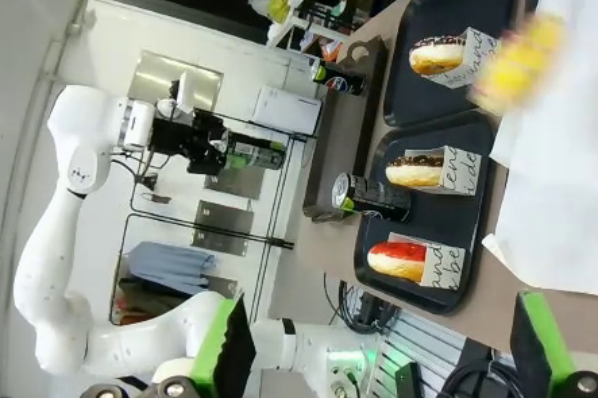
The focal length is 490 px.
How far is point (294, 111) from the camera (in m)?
4.528
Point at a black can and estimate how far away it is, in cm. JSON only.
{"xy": [358, 193], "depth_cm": 68.8}
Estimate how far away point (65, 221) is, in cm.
74.2
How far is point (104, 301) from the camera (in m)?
3.676
